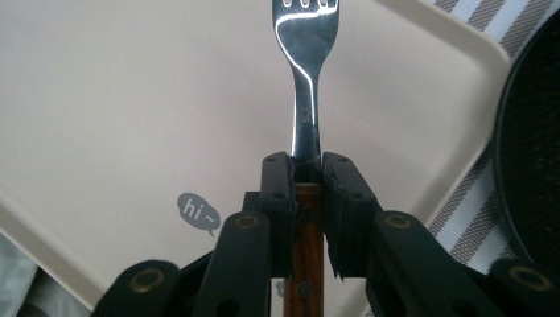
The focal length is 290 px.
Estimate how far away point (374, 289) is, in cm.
6.9
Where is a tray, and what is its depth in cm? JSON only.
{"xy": [147, 89], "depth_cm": 19.7}
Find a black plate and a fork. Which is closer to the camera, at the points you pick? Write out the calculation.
Black plate: pixel (527, 123), depth ≈ 15.1 cm
Fork: pixel (304, 17), depth ≈ 9.2 cm
Comparison: 9.2 < 15.1
Closer: fork
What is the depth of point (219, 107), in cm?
18.9
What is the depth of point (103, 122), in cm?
19.9
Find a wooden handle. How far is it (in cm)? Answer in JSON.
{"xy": [304, 285], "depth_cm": 8.6}
